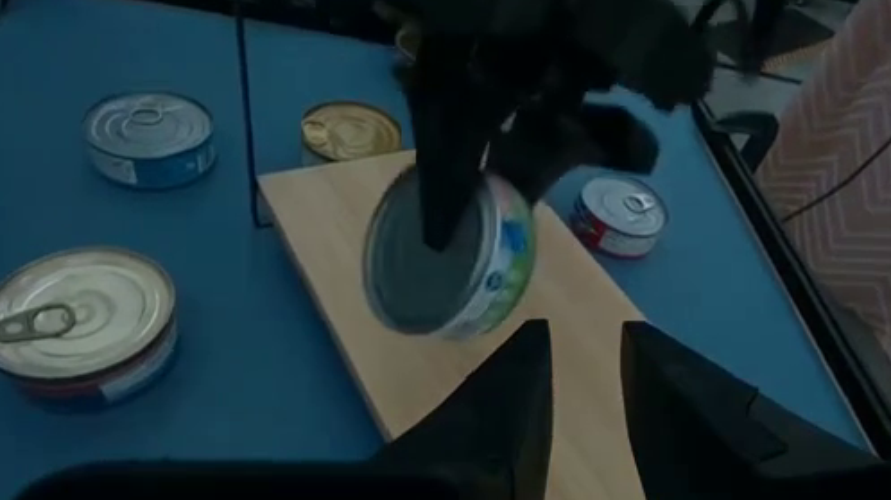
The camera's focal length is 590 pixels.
fingers to the red-labelled can near (619, 212) how far
Answer in mm. -> Approximately 413 mm
